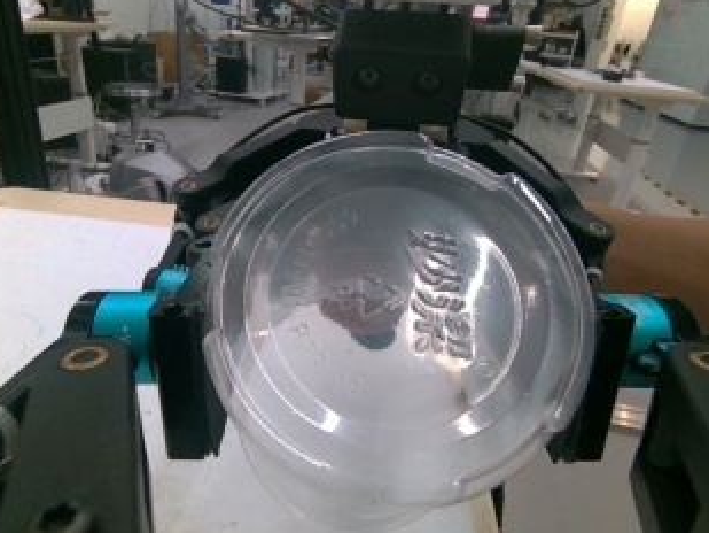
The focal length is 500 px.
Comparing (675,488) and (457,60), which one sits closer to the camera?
(675,488)

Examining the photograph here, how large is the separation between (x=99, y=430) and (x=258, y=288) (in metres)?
0.03

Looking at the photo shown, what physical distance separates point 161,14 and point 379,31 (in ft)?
14.41

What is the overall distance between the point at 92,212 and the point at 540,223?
0.60 m

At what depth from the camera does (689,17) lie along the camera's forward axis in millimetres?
4367

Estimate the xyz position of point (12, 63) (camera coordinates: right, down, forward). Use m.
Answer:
(-0.802, -0.477, 1.110)

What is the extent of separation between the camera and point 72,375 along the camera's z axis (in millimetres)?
63

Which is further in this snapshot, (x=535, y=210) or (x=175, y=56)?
(x=175, y=56)

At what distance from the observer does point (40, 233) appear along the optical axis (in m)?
0.50

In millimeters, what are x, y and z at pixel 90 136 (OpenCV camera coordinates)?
(-1323, -650, 2406)

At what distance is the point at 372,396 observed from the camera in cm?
7.9

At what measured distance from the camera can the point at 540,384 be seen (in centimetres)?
7.9

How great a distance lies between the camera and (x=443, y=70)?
5.97 inches

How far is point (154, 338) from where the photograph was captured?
78mm

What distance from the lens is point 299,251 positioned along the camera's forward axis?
0.09 metres

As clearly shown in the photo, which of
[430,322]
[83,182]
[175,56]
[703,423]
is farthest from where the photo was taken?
[175,56]

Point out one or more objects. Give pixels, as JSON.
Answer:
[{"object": "clear plastic cup", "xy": [400, 334]}]

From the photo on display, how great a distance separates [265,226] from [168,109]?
13.092 feet
